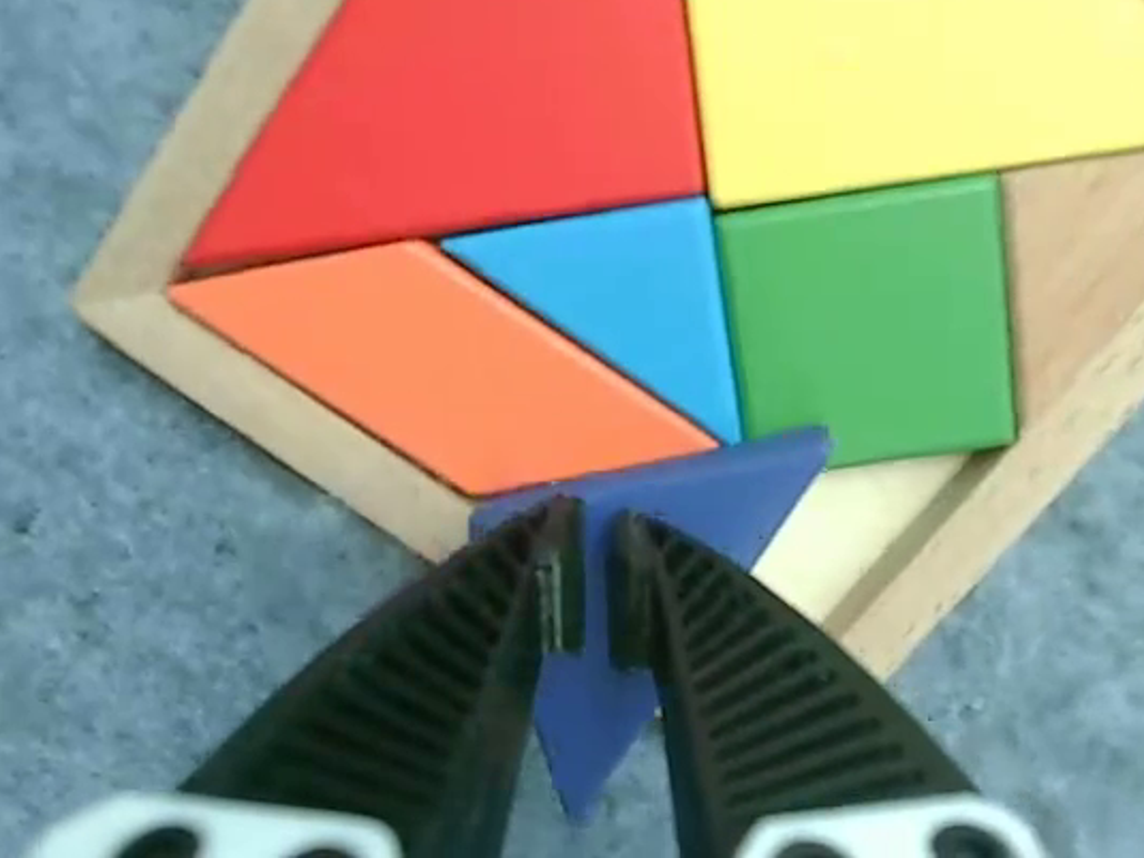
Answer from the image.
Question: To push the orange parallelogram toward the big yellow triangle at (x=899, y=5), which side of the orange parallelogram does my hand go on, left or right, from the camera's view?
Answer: left

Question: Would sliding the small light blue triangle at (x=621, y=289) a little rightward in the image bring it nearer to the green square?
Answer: yes

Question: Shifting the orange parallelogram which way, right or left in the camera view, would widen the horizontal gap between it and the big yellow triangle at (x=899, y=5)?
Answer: left

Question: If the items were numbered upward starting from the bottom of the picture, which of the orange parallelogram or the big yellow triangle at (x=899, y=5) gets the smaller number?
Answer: the orange parallelogram

